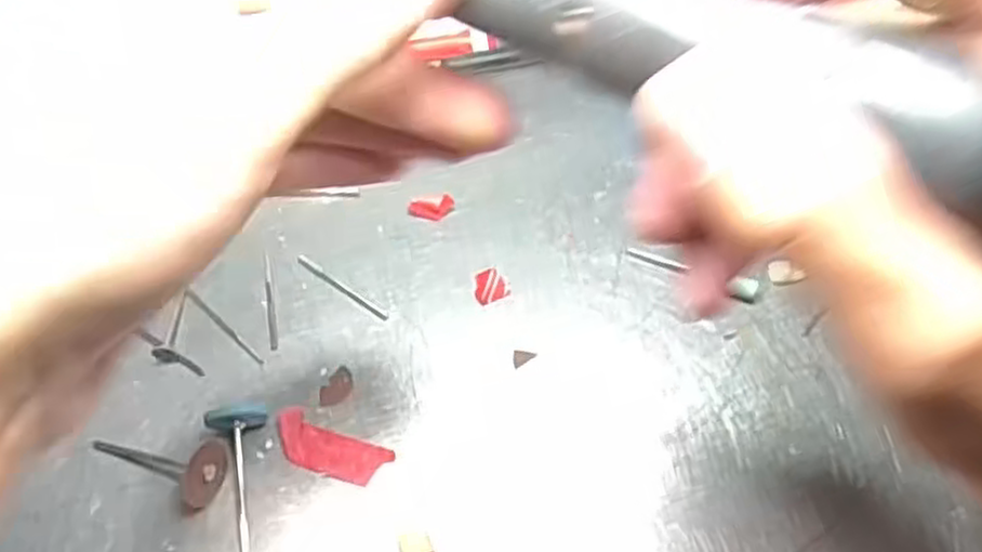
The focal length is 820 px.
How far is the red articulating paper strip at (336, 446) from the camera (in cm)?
26.5
